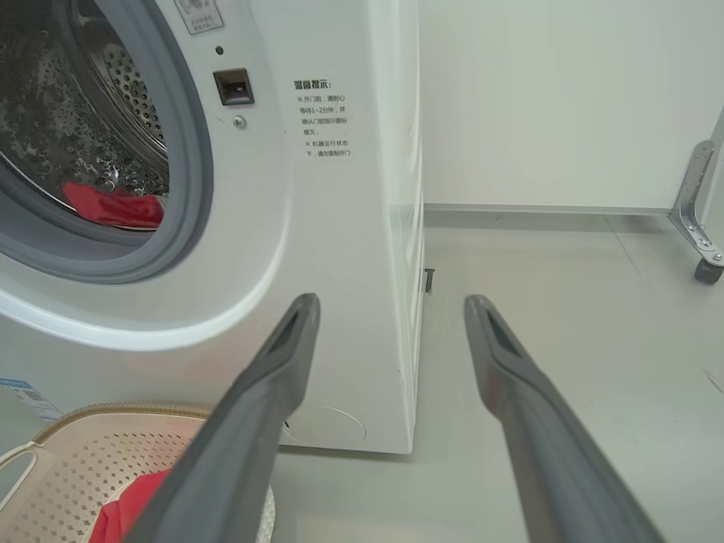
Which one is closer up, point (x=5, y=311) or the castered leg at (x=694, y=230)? That's point (x=5, y=311).
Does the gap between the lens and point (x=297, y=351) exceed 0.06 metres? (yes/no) Yes.
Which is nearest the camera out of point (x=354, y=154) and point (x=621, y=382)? I'd say point (x=354, y=154).
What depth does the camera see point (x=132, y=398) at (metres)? Maybe 0.457 metres.
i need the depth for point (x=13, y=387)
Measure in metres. 0.496 metres from the camera.
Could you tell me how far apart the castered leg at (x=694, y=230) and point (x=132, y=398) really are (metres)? approx 1.023 metres
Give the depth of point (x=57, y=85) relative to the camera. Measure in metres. Maybe 0.517 metres.
